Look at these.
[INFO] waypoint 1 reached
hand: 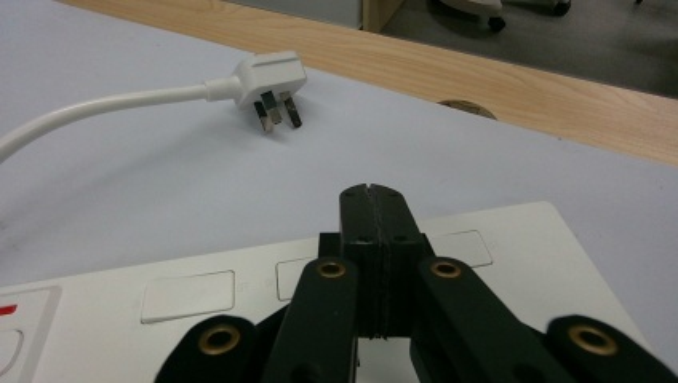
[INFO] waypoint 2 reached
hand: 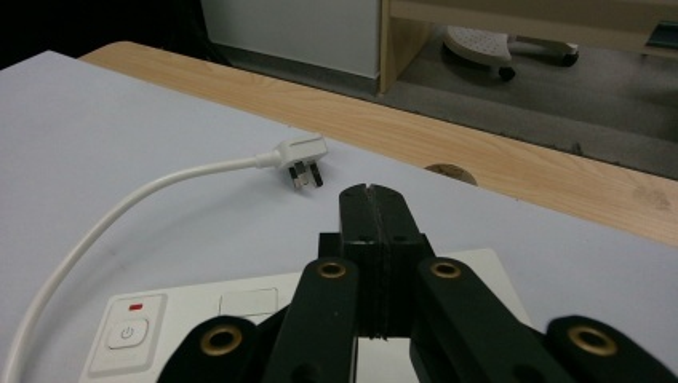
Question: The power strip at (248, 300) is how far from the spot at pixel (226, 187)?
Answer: 120 millimetres

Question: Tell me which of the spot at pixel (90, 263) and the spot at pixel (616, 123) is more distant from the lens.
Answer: The spot at pixel (616, 123)

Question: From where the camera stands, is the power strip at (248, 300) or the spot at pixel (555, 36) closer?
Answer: The power strip at (248, 300)

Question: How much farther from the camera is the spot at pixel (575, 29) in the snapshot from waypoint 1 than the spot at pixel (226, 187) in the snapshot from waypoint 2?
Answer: 1214 millimetres

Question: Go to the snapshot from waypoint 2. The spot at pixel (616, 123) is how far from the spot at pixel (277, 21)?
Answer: 1439 millimetres

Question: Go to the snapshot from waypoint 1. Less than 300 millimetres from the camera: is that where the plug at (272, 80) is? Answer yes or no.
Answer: Yes

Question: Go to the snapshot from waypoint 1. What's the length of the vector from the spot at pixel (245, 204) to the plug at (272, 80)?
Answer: 65 millimetres

